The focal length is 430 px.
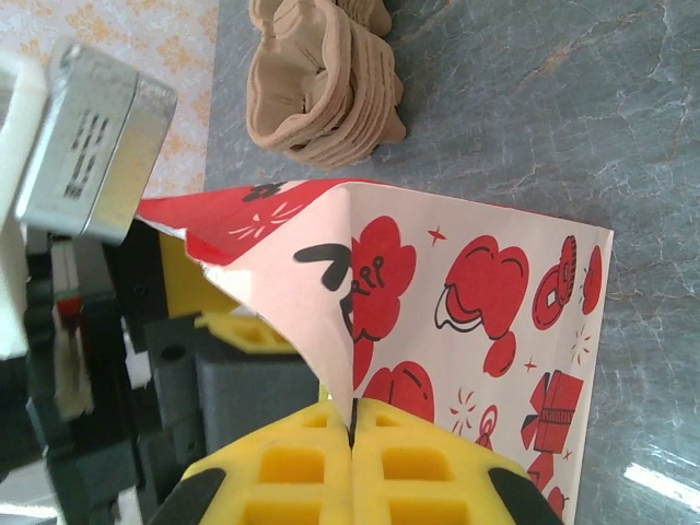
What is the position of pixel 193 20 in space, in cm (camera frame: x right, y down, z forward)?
(-27.1, -40.1, 71.2)

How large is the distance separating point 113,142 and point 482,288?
119mm

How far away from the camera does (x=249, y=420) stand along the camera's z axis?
11.1 cm

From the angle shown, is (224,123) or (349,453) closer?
(349,453)

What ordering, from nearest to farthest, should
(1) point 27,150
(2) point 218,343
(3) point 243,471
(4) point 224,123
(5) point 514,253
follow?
(3) point 243,471 < (1) point 27,150 < (2) point 218,343 < (5) point 514,253 < (4) point 224,123

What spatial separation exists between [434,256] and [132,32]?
28.86 inches

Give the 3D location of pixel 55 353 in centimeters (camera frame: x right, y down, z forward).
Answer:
(-7.5, 2.4, 10.6)

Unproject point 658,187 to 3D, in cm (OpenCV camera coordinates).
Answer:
(17.5, -4.1, 24.4)

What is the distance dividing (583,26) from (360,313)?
0.28 meters

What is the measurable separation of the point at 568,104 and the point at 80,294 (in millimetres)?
294

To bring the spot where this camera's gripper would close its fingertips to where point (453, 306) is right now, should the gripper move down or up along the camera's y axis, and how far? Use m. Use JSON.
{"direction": "up", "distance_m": 0.020}

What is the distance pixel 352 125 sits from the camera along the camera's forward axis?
1.020 feet

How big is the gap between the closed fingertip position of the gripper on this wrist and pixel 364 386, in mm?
18

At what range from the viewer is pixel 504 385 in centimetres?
17.2

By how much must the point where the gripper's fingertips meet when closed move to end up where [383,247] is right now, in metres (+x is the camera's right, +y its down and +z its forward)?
(0.007, -0.038, 0.019)

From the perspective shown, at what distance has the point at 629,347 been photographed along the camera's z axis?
0.25 metres

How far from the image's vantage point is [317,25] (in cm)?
32.3

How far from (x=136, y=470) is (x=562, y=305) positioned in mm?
187

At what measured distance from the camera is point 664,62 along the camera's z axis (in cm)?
24.2

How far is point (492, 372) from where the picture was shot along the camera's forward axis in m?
0.16

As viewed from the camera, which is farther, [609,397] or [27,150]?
[609,397]

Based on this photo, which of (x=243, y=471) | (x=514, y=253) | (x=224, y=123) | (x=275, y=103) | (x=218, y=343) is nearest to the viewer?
(x=243, y=471)

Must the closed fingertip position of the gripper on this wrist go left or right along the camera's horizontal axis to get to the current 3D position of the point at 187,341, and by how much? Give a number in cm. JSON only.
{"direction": "left", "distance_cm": 4.4}

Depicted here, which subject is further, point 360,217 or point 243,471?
point 360,217

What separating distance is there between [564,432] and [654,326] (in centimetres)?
8.1

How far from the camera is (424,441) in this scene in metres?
0.07

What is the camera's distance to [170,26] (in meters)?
0.69
